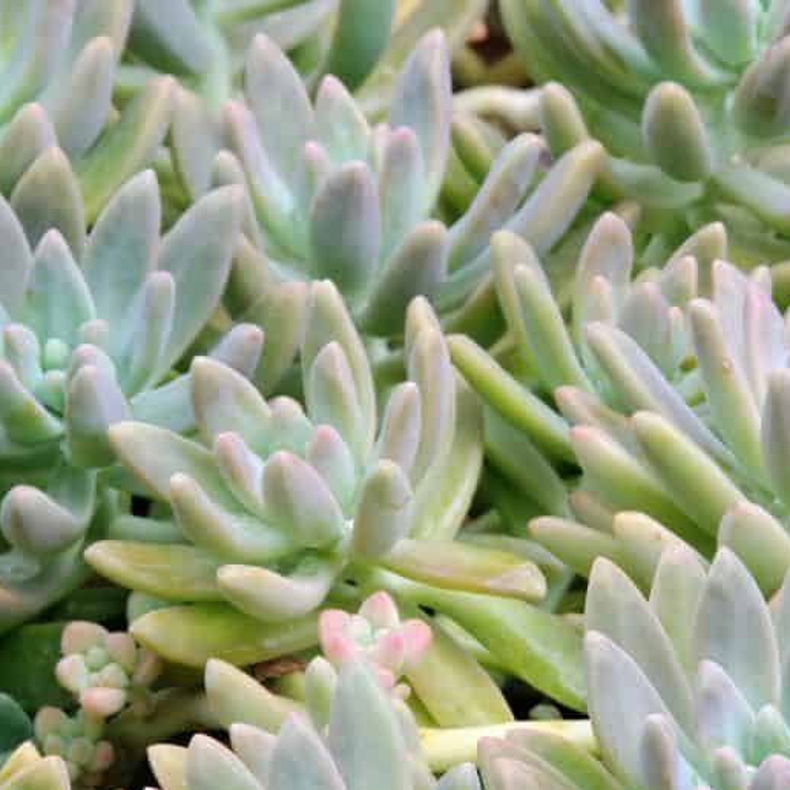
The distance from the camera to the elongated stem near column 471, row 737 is 55 centimeters.
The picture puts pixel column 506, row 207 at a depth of 61 centimeters.
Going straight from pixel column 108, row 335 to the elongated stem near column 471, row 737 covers 11 centimeters.
